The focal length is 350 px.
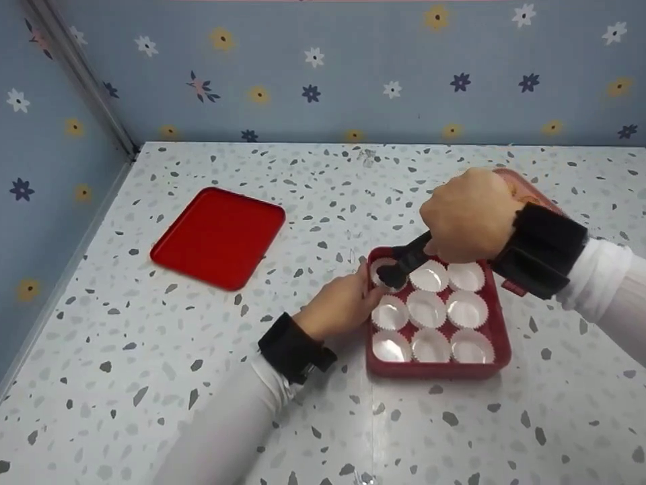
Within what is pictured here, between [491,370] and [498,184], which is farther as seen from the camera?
[491,370]

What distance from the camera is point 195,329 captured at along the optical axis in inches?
21.82

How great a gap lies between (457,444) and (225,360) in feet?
1.094

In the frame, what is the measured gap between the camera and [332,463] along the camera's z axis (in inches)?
17.05

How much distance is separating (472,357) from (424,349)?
0.066m

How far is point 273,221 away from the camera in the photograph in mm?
666

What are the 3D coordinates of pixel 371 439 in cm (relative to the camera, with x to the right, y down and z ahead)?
(6.2, 25.1, 44.5)

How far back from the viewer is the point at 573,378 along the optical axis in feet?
1.523

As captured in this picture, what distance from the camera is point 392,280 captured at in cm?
50.3

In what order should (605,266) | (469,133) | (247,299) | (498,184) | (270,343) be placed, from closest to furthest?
(605,266) → (498,184) → (270,343) → (247,299) → (469,133)

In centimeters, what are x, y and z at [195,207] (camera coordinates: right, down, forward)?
(-24.0, -6.6, 68.7)

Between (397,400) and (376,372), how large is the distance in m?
0.045

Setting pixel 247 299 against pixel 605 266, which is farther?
pixel 247 299

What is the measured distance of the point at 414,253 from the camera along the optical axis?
1.496ft

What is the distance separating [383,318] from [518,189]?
381mm

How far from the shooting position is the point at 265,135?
0.811 m

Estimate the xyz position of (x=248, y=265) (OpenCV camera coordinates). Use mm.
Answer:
(-127, 39, 613)

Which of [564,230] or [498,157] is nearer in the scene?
[564,230]

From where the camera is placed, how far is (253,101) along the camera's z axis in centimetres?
75.6

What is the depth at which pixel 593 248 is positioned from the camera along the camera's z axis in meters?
0.261

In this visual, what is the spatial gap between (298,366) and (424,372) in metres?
0.181

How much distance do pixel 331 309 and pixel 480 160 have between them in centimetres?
50.9

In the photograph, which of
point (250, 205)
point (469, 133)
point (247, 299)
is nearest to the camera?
point (247, 299)
